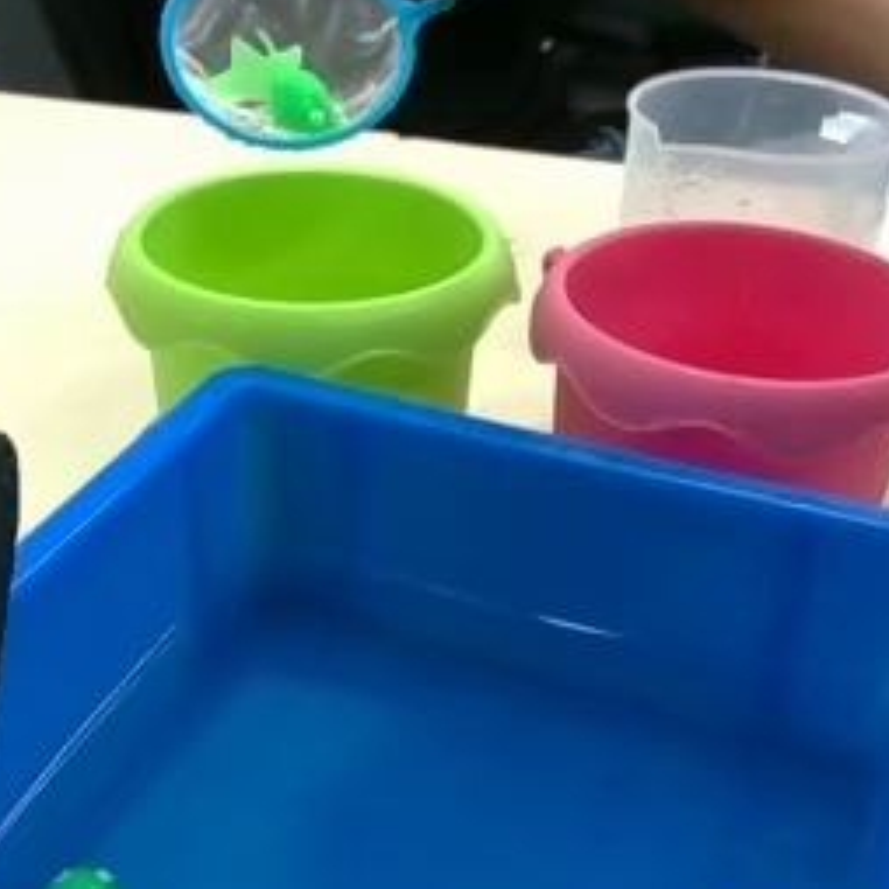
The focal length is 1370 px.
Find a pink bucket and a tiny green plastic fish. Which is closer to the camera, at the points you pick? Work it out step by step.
Pink bucket: pixel (775, 390), depth ≈ 31.7 cm
Tiny green plastic fish: pixel (264, 75), depth ≈ 42.2 cm
Compare the depths: 31.7 < 42.2
Closer: pink bucket
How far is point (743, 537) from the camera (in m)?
0.303
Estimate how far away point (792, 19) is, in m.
0.917
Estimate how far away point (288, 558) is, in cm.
36.0
